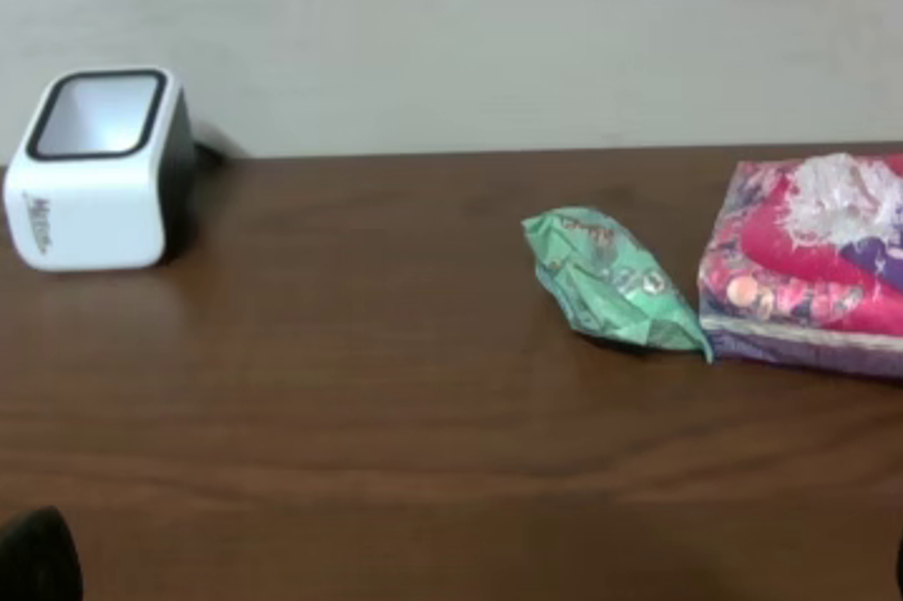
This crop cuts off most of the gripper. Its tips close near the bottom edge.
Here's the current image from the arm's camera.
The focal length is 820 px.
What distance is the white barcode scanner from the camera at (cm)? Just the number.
45.3
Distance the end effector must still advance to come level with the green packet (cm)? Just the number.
28.7
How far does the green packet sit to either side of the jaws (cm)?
right: 6.3
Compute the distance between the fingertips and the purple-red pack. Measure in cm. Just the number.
31.3
